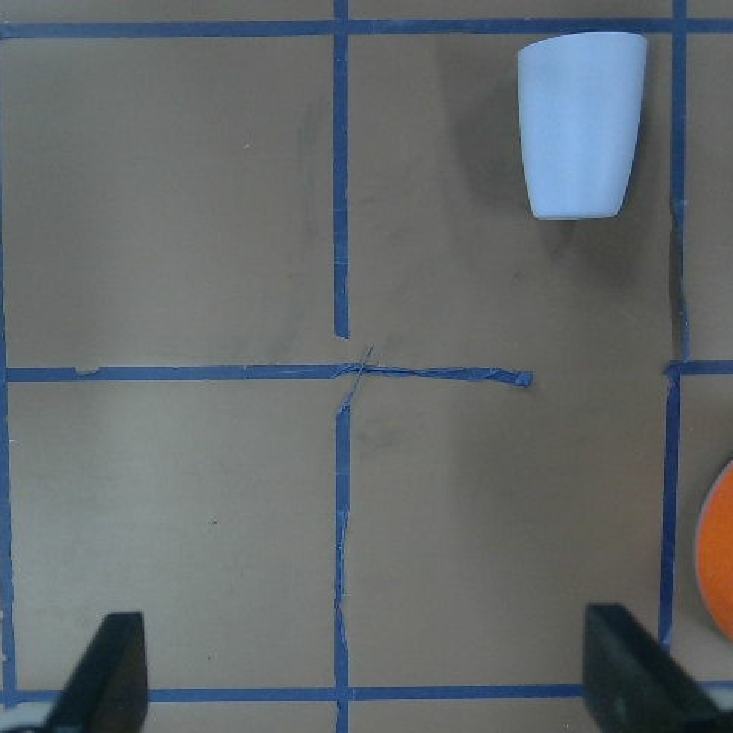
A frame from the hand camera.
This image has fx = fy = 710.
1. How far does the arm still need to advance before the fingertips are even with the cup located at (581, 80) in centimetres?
~28.9 cm.
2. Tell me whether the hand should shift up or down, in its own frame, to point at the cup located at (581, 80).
Up.
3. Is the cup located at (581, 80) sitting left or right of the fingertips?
Right.
